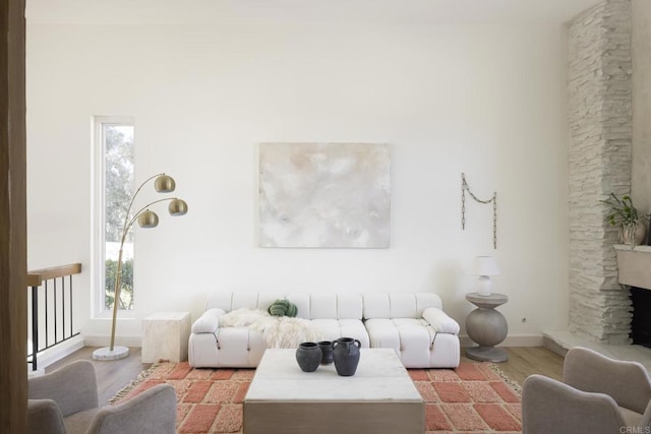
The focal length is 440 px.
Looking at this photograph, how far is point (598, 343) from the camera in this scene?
4.41m

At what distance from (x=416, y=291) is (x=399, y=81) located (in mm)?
2335

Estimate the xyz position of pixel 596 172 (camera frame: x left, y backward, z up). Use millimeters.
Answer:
(-2761, -4504, 456)

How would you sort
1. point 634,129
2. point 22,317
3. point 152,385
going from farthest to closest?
1. point 634,129
2. point 152,385
3. point 22,317

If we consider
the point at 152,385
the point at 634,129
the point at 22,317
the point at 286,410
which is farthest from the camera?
the point at 634,129

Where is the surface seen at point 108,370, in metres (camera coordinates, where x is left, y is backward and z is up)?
(2.01, -4.09, -1.42)

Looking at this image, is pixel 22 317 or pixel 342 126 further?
pixel 342 126

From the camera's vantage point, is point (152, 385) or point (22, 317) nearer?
point (22, 317)

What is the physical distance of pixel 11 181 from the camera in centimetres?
109

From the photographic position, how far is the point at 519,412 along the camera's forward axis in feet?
10.2

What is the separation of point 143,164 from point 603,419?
15.1 ft

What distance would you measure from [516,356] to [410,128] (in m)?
2.64

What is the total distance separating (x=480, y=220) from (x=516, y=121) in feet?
3.86

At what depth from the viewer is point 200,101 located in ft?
16.0

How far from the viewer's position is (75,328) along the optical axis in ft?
15.9

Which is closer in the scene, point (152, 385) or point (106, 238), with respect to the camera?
point (152, 385)

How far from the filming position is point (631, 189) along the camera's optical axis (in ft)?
14.6

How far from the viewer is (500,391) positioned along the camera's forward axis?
3510 mm

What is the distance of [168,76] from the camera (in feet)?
16.0

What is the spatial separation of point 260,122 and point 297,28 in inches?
43.9

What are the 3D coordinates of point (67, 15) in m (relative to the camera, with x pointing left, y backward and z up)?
(2.72, -4.66, 2.12)

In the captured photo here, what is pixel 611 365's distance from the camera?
7.50ft

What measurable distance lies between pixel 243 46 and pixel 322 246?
2.38m
